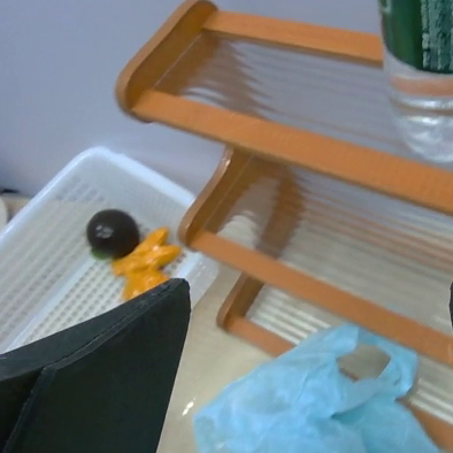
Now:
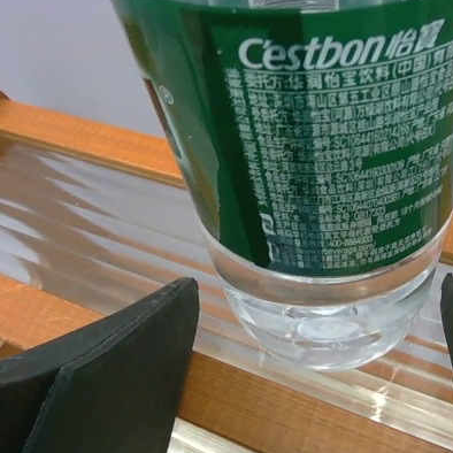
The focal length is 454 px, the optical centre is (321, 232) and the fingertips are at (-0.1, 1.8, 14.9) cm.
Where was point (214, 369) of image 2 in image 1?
[381, 156]
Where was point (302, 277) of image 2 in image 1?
[439, 75]
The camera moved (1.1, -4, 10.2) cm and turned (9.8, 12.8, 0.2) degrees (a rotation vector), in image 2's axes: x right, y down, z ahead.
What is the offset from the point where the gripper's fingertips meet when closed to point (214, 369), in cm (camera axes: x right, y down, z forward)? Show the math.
Same point in image 1: (381, 156)
Lens distortion: small
With the camera's turn undone = (381, 156) rotated by (-9.8, -12.8, -0.2) degrees = (279, 235)
Shift in y = 235 - 369 = -134 px
Pixels from centre = 235 - 232 = 3 px
Depth = (focal length * move down - pixels from centre * move ahead) / shift = (454 * (-4) - 3 * 10.2) / (-134) = (-1816 - 30.6) / (-134) = -1846.6 / (-134) = 13.8 cm
Right of the camera = (x - centre x) * depth / focal length = (214 - 321) * 13.8 / 454 = -3.3 cm
Down from the camera = (y - centre y) * depth / focal length = (369 - 232) * 13.8 / 454 = 4.2 cm
Offset = (right, down, depth) - fingertips = (-3.3, 4.2, 13.8) - (-0.1, 1.8, 14.9) = (-3.2, 2.4, -1.1) cm
Would closing now pinch that exact spot? maybe
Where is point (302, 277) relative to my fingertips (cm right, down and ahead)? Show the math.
Same point in image 1: (439, 75)
Lens distortion: small
With the camera's turn undone = (439, 75) rotated by (-9.8, -12.8, -0.2) degrees = (332, 161)
Shift in y = 161 - 277 = -116 px
Pixels from centre = 161 - 232 = -71 px
Depth = (focal length * move down - pixels from centre * move ahead) / shift = (454 * (-4) - (-71) * 10.2) / (-116) = (-1816 - (-724.2)) / (-116) = -1091.8 / (-116) = 9.4 cm
Right of the camera = (x - centre x) * depth / focal length = (302 - 321) * 9.4 / 454 = -0.4 cm
Down from the camera = (y - centre y) * depth / focal length = (277 - 232) * 9.4 / 454 = 0.9 cm
Offset = (right, down, depth) - fingertips = (-0.4, 0.9, 9.4) - (-0.1, 1.8, 14.9) = (-0.3, -0.9, -5.5) cm
Would closing now pinch that exact spot? no
